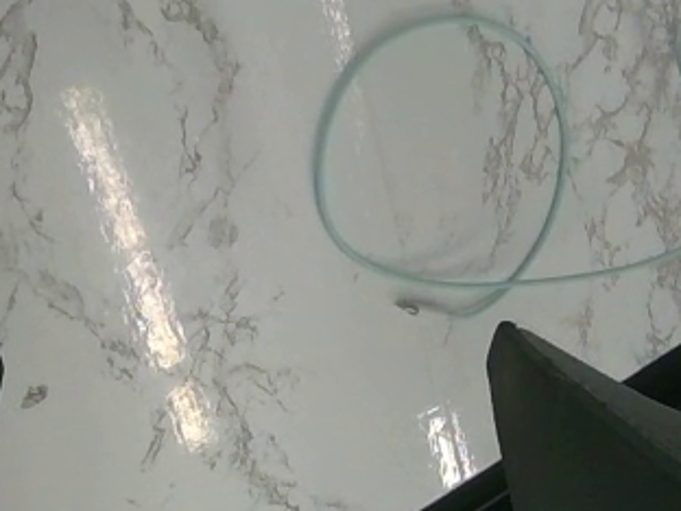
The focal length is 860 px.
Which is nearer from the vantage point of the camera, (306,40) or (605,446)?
(605,446)

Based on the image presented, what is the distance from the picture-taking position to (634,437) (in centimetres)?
9.8

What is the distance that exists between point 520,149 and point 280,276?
136 millimetres

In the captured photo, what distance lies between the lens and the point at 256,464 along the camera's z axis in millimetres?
359

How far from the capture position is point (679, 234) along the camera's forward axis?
484 mm

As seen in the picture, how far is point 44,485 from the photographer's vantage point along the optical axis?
309 millimetres

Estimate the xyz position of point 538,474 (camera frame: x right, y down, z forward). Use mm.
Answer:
(28, 32, 128)

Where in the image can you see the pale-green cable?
[324, 156]

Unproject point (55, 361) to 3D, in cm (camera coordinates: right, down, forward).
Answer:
(-10.4, 3.9, 30.3)

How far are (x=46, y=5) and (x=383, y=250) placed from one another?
0.172m

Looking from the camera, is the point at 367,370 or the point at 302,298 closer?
the point at 302,298

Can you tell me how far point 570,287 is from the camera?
1.458 ft

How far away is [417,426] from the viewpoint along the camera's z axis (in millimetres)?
405

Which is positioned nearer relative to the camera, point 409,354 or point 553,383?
point 553,383

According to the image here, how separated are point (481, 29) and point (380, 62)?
0.056 m

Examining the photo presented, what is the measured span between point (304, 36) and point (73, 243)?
0.121 m

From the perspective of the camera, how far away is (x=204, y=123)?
31.8 centimetres

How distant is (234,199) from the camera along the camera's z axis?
33.1cm
